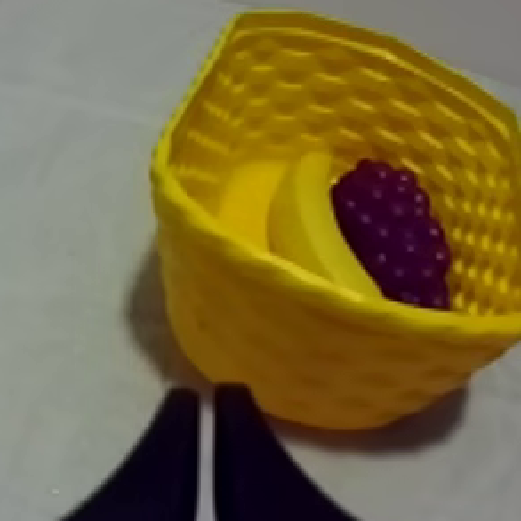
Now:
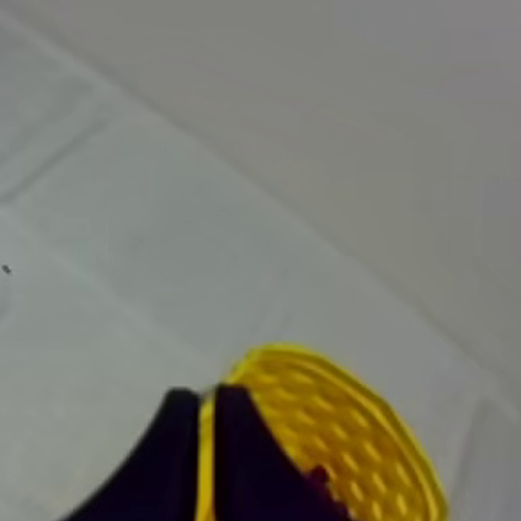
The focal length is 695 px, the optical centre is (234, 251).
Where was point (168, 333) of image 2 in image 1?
[145, 109]
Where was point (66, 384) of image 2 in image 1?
[58, 177]
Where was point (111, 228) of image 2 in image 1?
[48, 50]
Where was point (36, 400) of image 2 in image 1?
[31, 199]
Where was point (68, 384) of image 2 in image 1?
[60, 176]
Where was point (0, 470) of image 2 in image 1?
[16, 274]
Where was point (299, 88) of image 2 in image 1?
out of view
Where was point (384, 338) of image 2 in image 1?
hidden
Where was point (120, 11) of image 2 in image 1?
out of view
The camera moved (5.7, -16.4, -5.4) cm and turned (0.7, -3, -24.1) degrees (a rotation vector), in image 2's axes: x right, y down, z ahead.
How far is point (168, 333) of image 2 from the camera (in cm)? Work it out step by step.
Same point in image 1: (145, 109)
Lens distortion: small
With the camera's turn undone = (145, 109) rotated by (-0.7, 3, 24.1) degrees = (244, 102)
Parallax in y = 102 - 333 = -231 px
Pixels from centre = 102 - 251 = -149 px
Depth = (focal length · move down - pixels from centre · move ahead) / parallax = (695 · (-16.4) - (-149) · (-5.4)) / (-231) = (-11398 - 804.6) / (-231) = -12202.6 / (-231) = 52.8 cm
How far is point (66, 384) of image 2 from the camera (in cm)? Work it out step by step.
Same point in image 1: (58, 177)
Lens distortion: too large to triangulate
Depth ≈ 45.5 cm
